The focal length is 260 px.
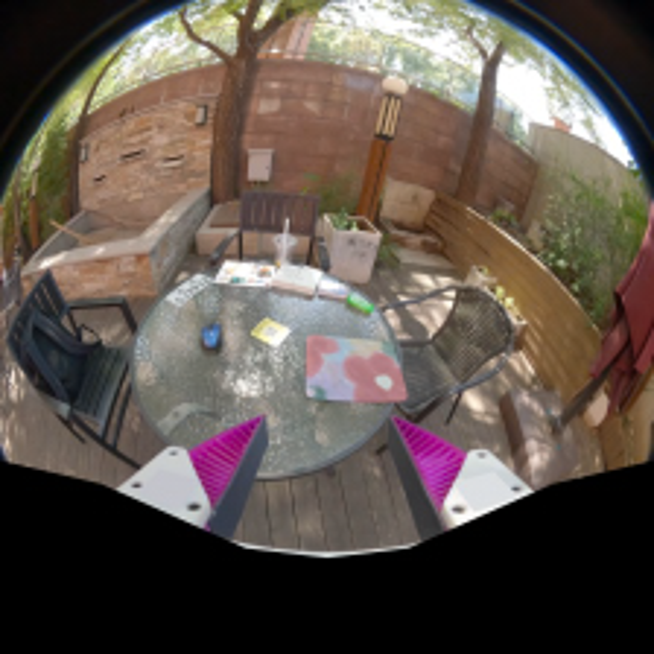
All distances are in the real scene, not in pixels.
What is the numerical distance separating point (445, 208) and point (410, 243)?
2.699 feet

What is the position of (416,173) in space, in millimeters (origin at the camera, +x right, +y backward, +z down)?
(1366, -3258, -2353)

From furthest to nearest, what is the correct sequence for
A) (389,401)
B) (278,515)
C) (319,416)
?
(278,515), (389,401), (319,416)

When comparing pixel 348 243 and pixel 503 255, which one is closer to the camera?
pixel 348 243

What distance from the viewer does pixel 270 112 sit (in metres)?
2.381

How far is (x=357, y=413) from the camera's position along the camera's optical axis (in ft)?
1.846

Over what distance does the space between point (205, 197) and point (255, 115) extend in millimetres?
1322

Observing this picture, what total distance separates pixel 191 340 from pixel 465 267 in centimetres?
325.8

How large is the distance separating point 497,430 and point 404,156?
366.5 centimetres

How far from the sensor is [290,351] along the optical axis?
2.181ft

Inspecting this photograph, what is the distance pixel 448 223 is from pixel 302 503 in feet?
11.988

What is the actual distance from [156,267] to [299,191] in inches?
94.16

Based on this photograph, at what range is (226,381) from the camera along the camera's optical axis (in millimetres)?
563

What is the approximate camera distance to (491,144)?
2.789 metres

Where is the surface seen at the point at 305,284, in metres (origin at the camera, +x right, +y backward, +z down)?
(-0.075, -0.851, -0.140)

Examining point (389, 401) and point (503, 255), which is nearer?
point (389, 401)

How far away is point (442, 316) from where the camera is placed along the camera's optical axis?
2219mm

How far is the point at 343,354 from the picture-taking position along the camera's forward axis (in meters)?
0.684

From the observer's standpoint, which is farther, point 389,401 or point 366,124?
point 366,124

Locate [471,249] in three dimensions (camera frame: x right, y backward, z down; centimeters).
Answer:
(181.6, -275.2, -96.6)

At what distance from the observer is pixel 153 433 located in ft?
3.423

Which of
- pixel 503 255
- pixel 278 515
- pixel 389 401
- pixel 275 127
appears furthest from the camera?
pixel 275 127

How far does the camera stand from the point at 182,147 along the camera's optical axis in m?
2.271
